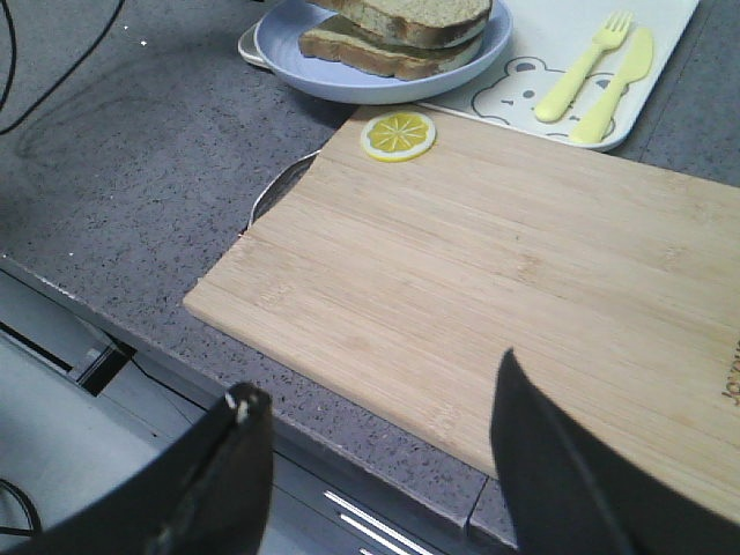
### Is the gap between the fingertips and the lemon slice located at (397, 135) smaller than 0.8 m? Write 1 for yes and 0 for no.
1

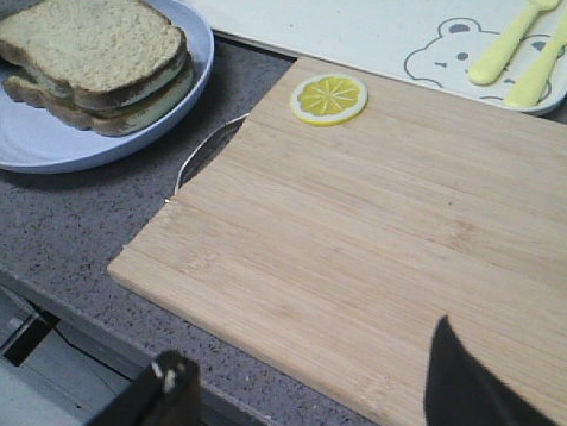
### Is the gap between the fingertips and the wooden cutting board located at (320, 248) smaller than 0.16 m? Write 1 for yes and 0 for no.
0

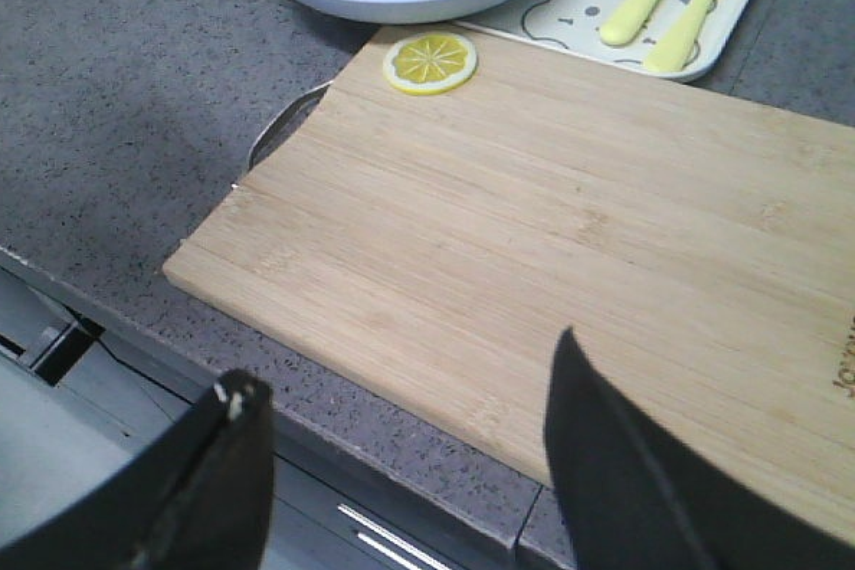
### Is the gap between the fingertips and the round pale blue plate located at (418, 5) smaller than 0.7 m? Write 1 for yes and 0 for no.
1

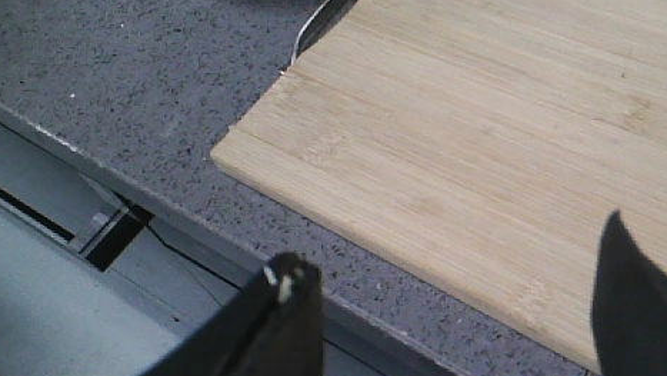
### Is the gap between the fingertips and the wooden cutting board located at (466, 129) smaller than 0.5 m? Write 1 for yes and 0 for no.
1

